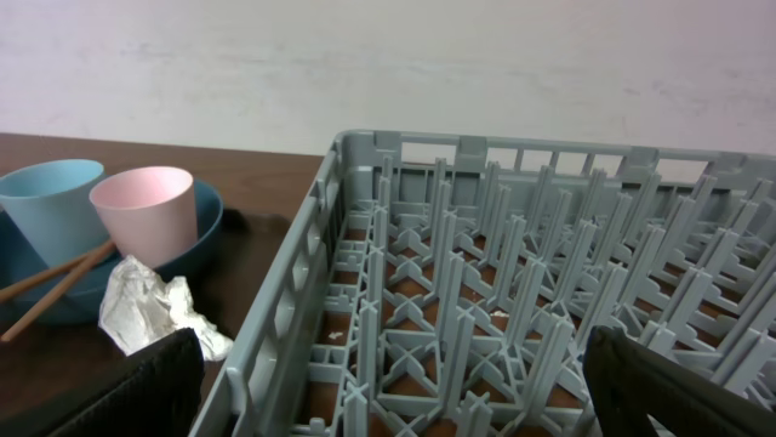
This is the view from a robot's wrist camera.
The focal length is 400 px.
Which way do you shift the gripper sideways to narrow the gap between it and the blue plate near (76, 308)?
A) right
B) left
B

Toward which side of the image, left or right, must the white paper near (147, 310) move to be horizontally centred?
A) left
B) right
B

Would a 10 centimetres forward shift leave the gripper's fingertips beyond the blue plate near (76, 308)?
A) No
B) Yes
A

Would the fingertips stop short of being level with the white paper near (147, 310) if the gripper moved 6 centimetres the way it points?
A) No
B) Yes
B

